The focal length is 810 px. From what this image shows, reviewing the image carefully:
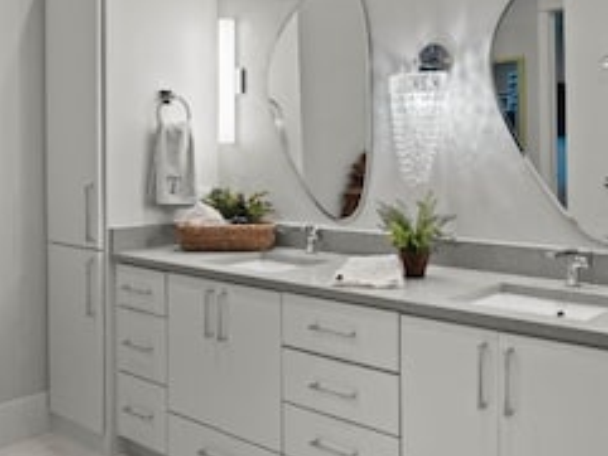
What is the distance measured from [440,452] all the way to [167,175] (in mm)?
1748

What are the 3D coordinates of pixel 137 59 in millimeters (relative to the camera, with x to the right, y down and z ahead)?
(-673, -698, 3324)

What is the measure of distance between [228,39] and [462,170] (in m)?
1.36

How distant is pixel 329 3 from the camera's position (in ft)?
10.2

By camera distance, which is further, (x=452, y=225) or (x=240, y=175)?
(x=240, y=175)

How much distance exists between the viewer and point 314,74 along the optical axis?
3.20 m

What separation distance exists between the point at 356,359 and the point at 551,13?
1.22m

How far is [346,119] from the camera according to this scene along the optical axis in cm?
310

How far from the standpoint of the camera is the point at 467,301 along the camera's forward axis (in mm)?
2296

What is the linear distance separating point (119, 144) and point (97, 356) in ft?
2.83

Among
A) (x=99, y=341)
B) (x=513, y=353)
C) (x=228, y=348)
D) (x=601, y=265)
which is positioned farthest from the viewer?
(x=99, y=341)

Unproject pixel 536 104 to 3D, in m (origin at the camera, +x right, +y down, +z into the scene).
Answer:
(0.74, -0.39, 2.48)

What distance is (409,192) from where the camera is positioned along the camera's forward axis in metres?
2.87

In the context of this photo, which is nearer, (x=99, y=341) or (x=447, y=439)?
(x=447, y=439)

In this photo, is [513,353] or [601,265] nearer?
[513,353]

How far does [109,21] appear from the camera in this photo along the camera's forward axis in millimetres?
3209

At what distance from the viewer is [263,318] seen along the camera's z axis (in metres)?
2.68

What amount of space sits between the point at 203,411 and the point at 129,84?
1330 mm

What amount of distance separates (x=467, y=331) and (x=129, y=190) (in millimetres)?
1768

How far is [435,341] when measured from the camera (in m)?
2.15

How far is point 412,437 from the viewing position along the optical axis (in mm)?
2235

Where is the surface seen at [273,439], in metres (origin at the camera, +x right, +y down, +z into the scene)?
(-0.09, 0.68, 2.68)

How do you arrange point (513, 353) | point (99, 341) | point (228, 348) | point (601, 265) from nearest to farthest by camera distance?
point (513, 353), point (601, 265), point (228, 348), point (99, 341)
